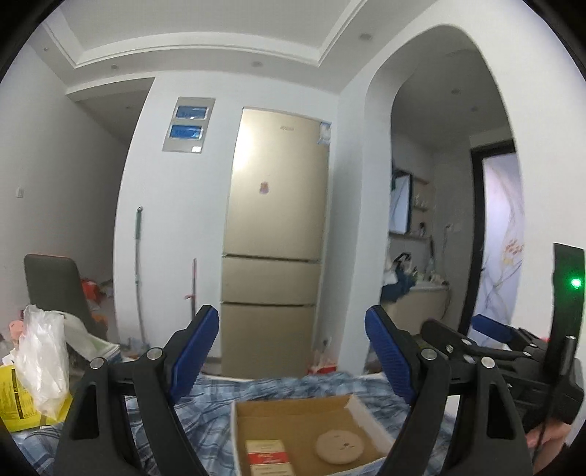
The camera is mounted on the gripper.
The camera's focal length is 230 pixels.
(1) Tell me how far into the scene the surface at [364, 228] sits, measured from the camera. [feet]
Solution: ~4.5 feet
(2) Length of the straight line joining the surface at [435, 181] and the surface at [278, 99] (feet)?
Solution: ~5.9 feet
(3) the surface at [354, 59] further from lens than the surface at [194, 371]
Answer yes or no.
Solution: Yes
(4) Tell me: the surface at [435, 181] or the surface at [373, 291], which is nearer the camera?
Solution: The surface at [373, 291]
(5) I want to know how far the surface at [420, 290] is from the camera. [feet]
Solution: ~4.8 feet
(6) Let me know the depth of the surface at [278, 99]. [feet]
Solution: ~5.2 feet
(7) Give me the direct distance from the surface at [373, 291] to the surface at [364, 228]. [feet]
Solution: ~1.4 feet
